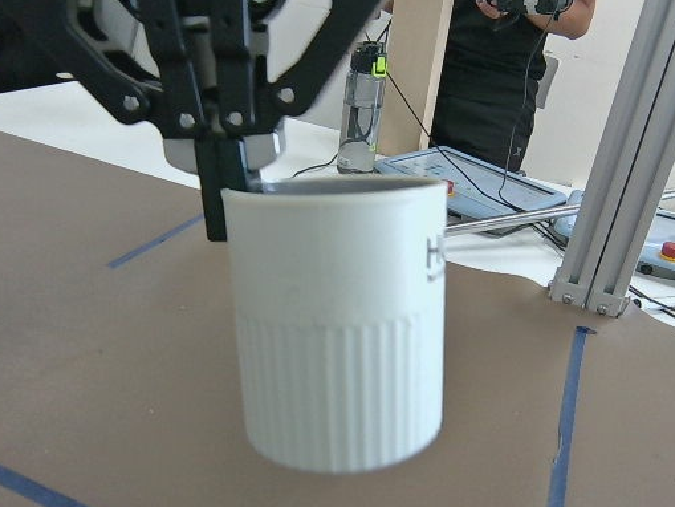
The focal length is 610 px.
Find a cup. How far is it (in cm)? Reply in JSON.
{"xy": [338, 263], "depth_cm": 17.8}
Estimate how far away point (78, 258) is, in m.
0.55
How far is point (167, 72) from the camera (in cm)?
19.9
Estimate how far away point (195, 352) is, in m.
0.45
